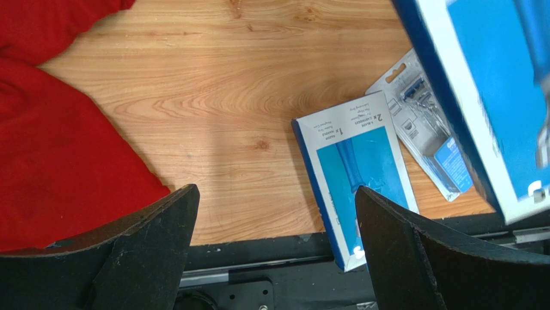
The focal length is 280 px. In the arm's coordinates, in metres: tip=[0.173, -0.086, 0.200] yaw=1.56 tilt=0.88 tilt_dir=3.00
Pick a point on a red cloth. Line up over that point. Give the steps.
Red cloth: pixel (58, 129)
Going straight down, the gripper lands at: (254, 171)
Error right in the image ≈ -0.205 m
Error up in the image ≈ 0.046 m
Image right, in the arm's axes = (cos(yaw), sin(yaw)) = (cos(1.56), sin(1.56)) = (0.011, 1.000)
Image up, in the arm's axes = (-sin(yaw), cos(yaw)) = (-1.000, 0.011)
Move = error right * image right + error up * image up = -0.205 * (0.011, 1.000) + 0.046 * (-1.000, 0.011) = (-0.048, -0.204) m
New position = tip + move = (0.173, -0.086) + (-0.048, -0.204) = (0.125, -0.290) m
Distance to move = sqrt((-0.048)^2 + (-0.204)^2) = 0.210 m
Lined up already (within 0.02 m)? 0.210 >= 0.02, so no
